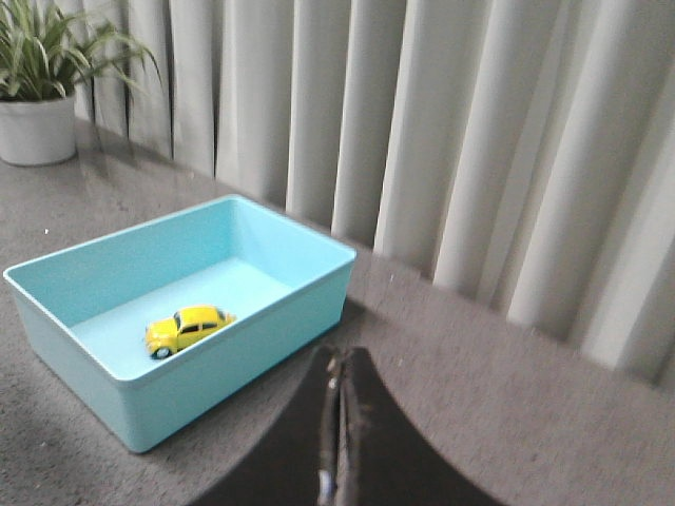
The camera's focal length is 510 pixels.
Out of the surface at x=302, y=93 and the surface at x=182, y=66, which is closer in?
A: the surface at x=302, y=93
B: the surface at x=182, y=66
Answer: A: the surface at x=302, y=93
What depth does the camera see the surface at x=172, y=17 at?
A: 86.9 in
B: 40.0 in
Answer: B: 40.0 in
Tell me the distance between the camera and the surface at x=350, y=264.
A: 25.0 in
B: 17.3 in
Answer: A: 25.0 in
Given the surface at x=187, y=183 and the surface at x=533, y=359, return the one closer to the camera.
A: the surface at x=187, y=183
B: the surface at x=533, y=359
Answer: B: the surface at x=533, y=359
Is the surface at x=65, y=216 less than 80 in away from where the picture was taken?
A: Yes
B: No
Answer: A: Yes
